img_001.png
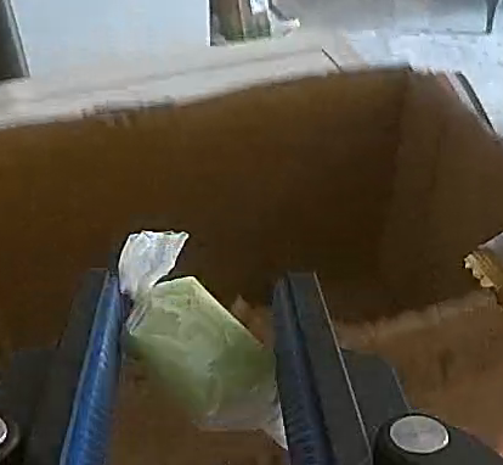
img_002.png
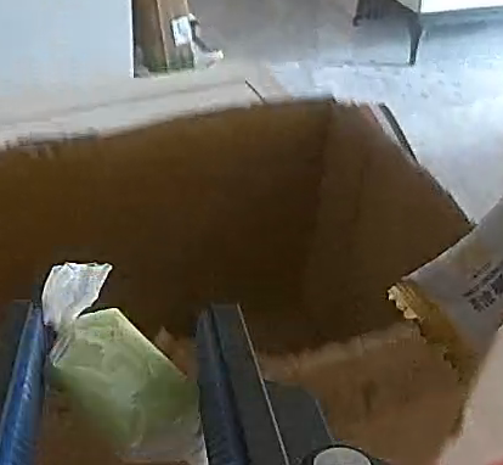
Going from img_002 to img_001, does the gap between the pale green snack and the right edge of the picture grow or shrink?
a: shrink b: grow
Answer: a
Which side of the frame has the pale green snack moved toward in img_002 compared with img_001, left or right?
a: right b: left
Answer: b
